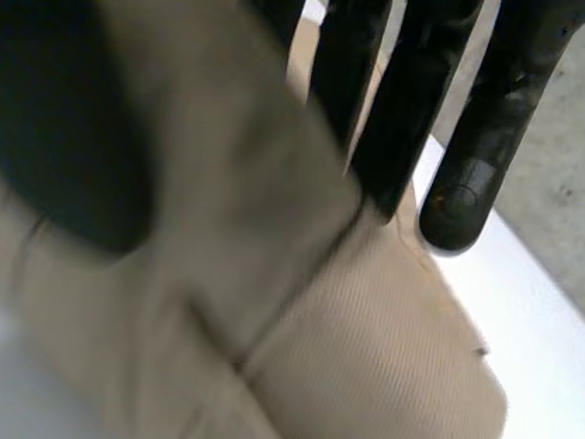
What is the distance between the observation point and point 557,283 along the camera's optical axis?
2.180 feet

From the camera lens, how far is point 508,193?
2.245 feet

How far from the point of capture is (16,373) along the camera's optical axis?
0.979 ft

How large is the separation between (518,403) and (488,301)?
10.3 cm

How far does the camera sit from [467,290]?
1.835 ft

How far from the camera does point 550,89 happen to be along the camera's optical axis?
0.644m

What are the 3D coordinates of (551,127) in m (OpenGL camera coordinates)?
(0.298, 0.105, -0.649)

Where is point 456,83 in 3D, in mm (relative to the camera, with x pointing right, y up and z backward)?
(202, 167, -698)

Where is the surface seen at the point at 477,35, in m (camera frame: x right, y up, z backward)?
(0.219, 0.218, -0.674)

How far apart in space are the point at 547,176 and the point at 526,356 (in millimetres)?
225

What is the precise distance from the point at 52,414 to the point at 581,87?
616 millimetres

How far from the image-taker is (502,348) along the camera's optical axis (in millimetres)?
538

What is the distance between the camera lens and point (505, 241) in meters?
0.648

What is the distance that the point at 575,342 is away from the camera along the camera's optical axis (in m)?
0.608

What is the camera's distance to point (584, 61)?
2.048 ft
